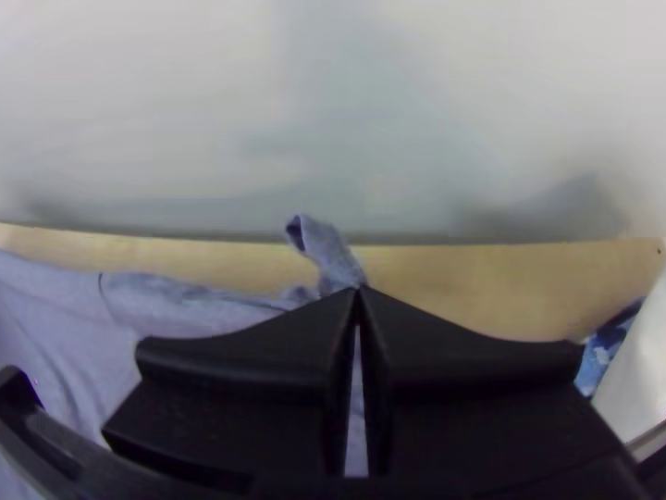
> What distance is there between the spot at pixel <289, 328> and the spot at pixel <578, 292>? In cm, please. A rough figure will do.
28
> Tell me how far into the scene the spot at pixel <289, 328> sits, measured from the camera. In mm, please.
65
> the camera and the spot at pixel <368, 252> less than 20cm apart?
Nope
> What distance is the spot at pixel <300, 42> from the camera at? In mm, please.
162
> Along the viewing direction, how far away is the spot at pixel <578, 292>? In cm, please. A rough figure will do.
23
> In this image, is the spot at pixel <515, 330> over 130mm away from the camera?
Yep
